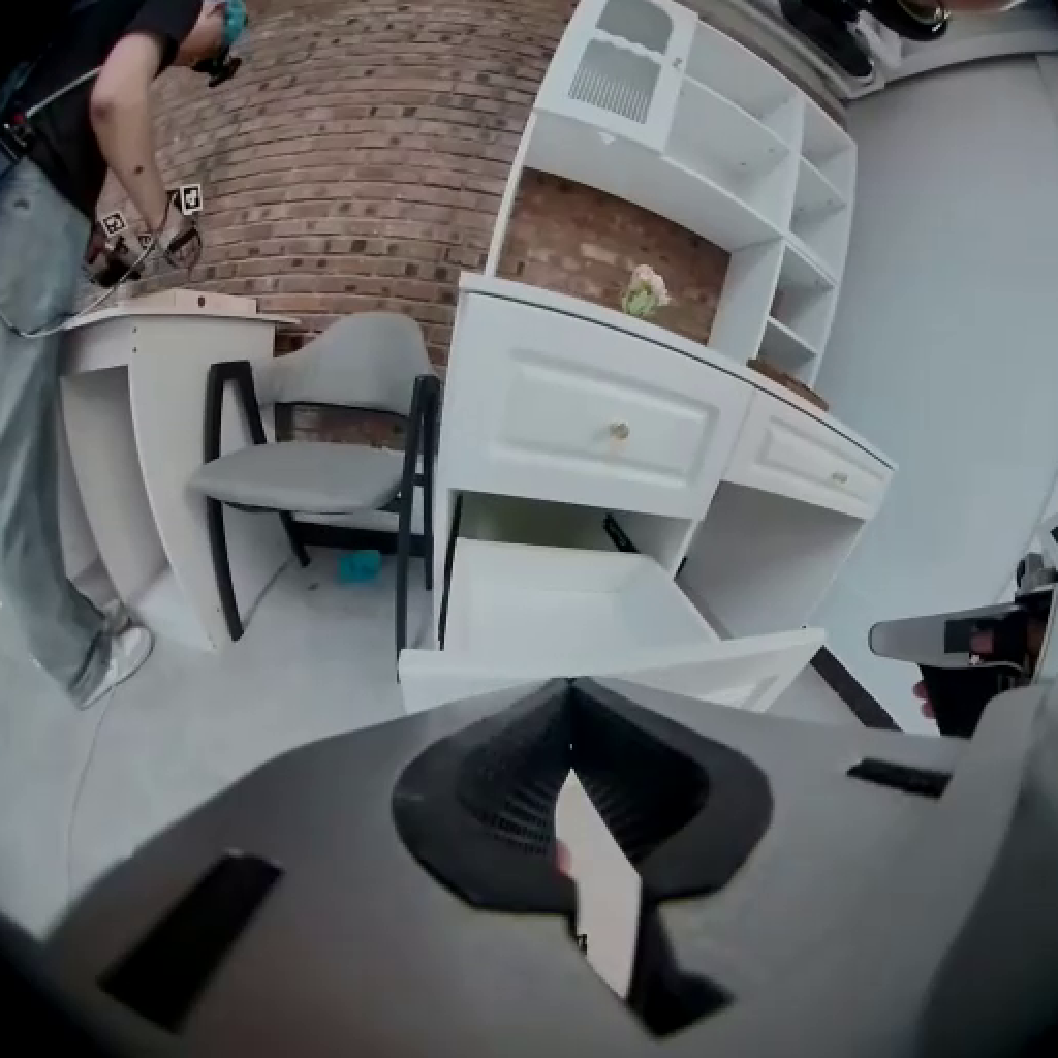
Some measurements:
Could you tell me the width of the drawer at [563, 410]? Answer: 21.3 cm
